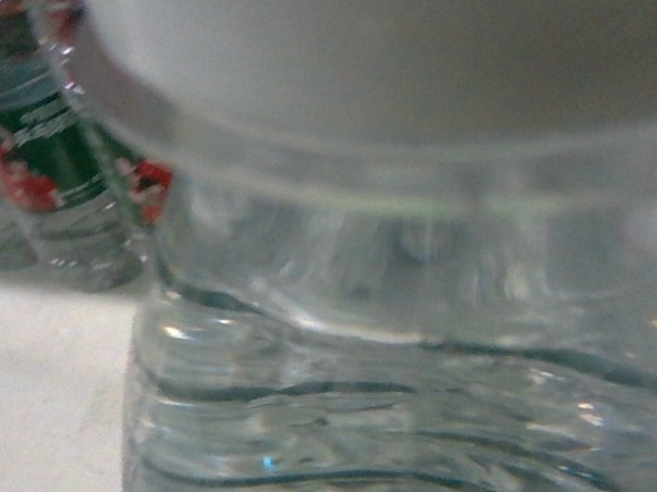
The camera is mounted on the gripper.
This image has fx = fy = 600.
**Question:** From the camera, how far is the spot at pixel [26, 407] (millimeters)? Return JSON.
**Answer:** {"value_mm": 276}

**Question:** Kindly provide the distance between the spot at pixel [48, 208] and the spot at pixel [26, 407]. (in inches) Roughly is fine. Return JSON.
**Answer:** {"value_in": 4}

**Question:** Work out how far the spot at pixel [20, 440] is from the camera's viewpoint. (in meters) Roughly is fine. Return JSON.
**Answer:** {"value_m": 0.26}

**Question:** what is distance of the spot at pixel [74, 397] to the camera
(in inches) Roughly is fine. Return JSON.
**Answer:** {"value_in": 11}

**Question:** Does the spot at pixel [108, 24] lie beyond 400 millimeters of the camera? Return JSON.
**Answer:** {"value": false}

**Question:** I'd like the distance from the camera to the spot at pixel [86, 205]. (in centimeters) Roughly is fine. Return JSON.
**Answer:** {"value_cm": 28}

